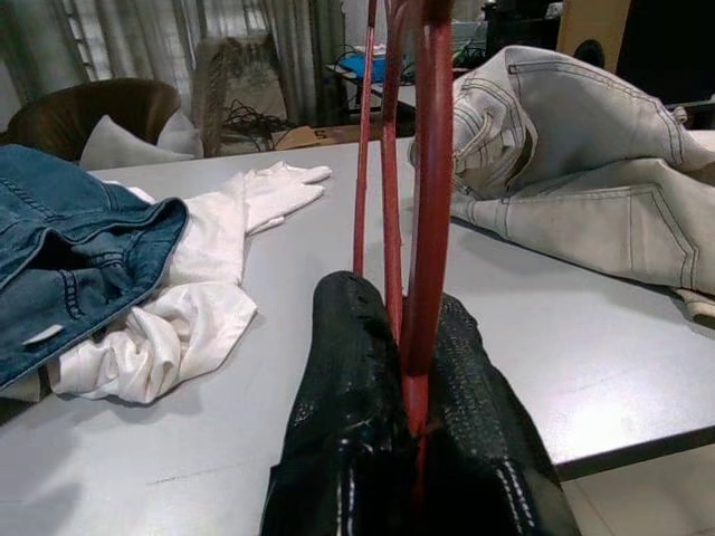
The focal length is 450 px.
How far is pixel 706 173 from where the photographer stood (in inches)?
15.83

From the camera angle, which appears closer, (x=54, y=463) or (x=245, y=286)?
(x=54, y=463)

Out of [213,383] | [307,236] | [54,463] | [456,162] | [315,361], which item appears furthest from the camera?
[307,236]

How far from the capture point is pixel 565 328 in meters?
0.34

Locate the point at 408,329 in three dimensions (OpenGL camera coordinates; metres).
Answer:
(0.007, -0.009, -0.062)

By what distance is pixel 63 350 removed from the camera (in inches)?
11.00

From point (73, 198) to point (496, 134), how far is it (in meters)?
0.39

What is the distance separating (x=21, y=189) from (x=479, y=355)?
1.464 ft

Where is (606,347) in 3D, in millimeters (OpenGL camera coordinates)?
(178, -61, -315)

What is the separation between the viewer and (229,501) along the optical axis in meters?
0.23

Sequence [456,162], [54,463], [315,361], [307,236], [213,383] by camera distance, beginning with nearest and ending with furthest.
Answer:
1. [315,361]
2. [54,463]
3. [213,383]
4. [456,162]
5. [307,236]

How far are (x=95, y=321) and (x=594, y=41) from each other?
1.15m

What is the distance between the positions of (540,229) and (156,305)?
0.35 m

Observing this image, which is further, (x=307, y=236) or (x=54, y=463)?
(x=307, y=236)

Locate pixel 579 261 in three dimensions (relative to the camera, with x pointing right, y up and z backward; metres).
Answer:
(0.207, 0.000, -0.411)

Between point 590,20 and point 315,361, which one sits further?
point 590,20

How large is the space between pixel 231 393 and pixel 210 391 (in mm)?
14

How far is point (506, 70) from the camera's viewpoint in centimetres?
40.1

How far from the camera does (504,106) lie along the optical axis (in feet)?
1.32

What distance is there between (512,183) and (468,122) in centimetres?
13.7

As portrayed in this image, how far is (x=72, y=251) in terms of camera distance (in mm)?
361

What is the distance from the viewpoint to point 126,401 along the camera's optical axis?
0.28 metres

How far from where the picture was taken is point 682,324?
33.2 centimetres
